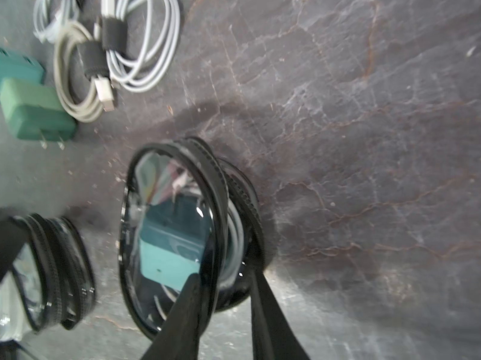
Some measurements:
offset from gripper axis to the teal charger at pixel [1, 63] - left: 20.2 cm; up: 9.1 cm
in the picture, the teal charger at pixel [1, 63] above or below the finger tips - above
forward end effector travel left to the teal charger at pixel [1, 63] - 13.9 cm
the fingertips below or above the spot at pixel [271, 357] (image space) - above
